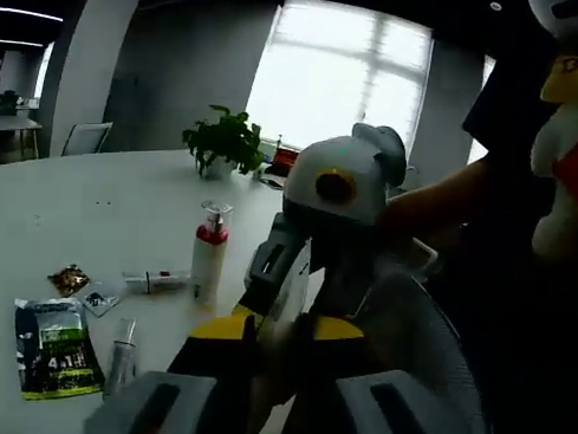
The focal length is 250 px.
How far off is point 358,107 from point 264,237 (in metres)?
2.177

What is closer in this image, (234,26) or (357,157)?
(357,157)

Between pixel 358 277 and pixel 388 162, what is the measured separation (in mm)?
83

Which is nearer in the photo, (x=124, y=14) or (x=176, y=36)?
(x=124, y=14)

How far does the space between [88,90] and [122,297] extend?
295.4 centimetres

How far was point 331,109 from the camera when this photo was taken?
2401 millimetres

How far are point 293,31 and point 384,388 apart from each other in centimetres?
305.0

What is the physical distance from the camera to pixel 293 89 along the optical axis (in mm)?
2424

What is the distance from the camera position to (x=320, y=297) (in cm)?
16.6

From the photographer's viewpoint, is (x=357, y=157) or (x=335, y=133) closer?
(x=357, y=157)

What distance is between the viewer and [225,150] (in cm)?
102.1

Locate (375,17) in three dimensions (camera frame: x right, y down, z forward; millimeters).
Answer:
(1004, -2189, 1994)

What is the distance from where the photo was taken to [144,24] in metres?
2.454

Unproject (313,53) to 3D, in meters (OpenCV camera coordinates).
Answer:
(0.290, -1.749, 2.275)

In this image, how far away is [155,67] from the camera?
257.1 centimetres

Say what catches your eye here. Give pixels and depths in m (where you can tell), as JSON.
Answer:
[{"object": "red band", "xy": [212, 234]}, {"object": "white table", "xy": [0, 239]}, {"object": "plant", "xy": [227, 140], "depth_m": 1.017}, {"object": "small tube", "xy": [156, 278], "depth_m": 0.341}]

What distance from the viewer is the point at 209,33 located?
2360mm

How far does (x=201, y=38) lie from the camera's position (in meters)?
2.389
